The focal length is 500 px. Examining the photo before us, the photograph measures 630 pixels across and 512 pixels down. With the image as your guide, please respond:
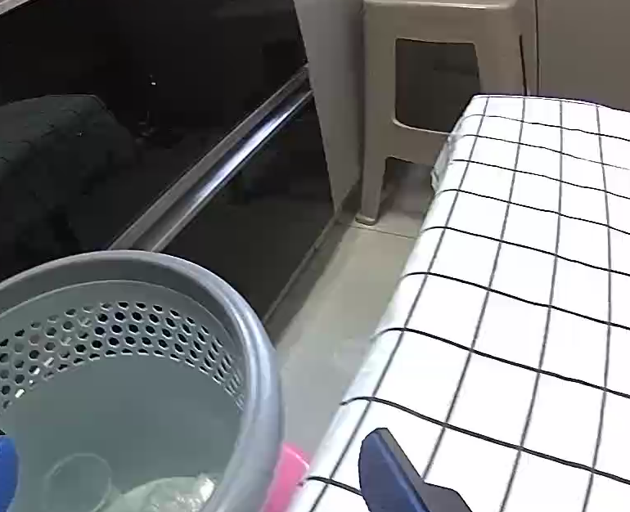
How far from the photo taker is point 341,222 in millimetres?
1064

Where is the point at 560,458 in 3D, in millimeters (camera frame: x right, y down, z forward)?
(118, 85, 198)

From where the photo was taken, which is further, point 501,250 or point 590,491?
point 501,250

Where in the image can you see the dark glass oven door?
(22, 127)

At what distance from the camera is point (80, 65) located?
38.1 centimetres

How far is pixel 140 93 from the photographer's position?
454mm

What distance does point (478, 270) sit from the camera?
0.30 m

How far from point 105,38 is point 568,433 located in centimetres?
45.6

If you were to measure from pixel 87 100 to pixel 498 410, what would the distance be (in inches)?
15.51

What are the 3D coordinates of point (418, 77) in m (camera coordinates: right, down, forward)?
(0.196, -0.317, 0.850)

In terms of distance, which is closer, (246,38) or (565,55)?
(246,38)

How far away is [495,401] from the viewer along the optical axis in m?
0.23

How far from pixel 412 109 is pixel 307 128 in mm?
231

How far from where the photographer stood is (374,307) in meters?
0.89

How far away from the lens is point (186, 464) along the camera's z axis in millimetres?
411

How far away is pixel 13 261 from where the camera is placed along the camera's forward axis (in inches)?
14.07

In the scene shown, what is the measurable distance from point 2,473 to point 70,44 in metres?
0.39

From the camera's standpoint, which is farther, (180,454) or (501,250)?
(180,454)
